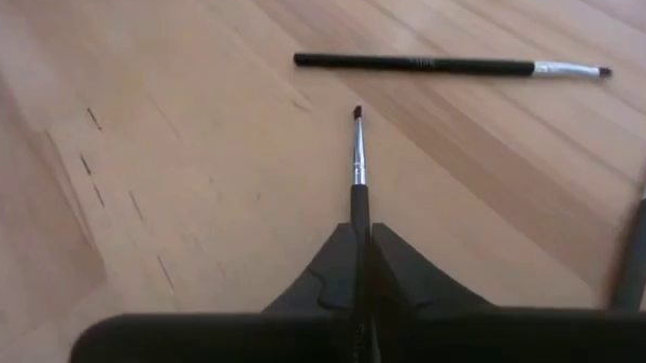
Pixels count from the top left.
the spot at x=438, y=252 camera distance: 9.6cm
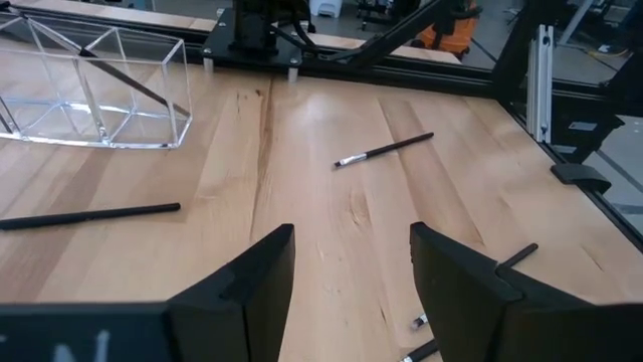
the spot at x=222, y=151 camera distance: 29.9cm
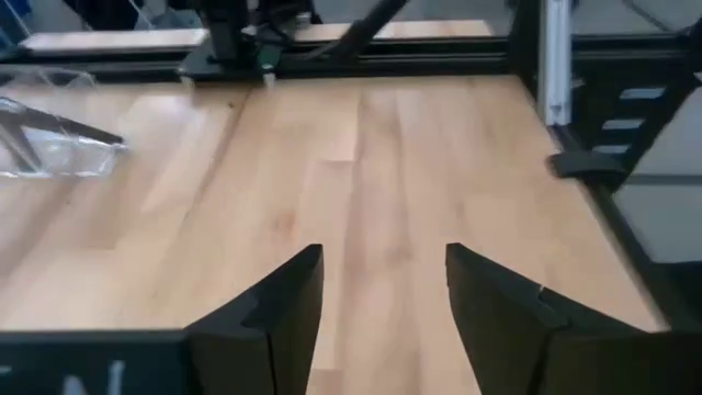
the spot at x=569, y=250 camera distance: 26.0cm
